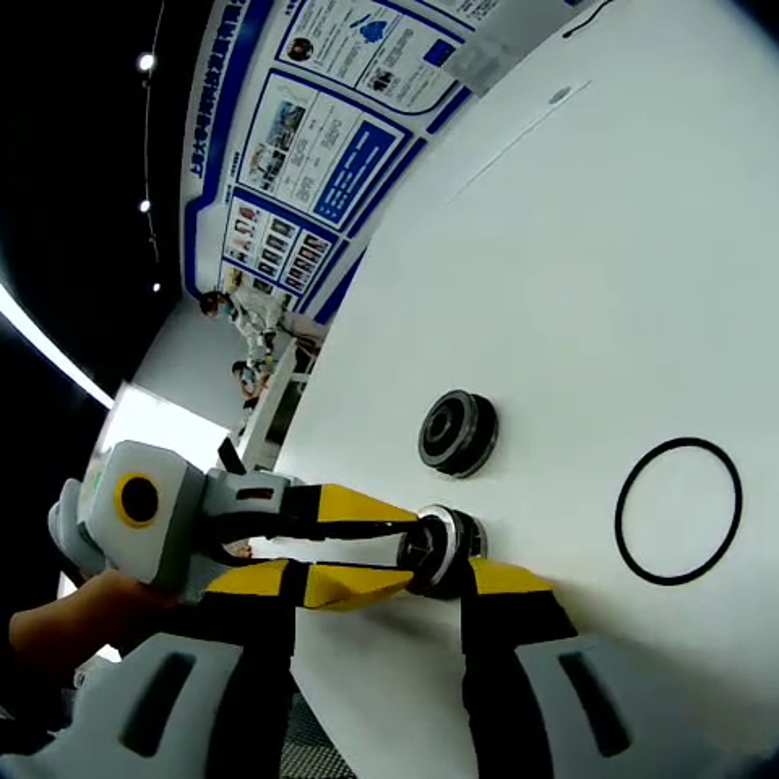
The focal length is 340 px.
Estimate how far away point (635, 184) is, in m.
0.118
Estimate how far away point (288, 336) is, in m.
2.244
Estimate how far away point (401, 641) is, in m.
0.143
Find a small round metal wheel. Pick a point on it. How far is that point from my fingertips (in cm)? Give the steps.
Where the fingertips would meet: pixel (388, 559), depth ≈ 12.5 cm
Small round metal wheel: pixel (460, 429), depth ≈ 15.5 cm
Ahead = object depth - fingertip depth = 15.5 - 12.5 = 3.0 cm
Right of the fingertips ≈ 3.4 cm
Down from the fingertips ≈ -4.9 cm
Distance = sqrt(ahead^2 + right^2 + down^2) = sqrt(3.0^2 + 3.4^2 + (-4.9)^2) = 6.7 cm
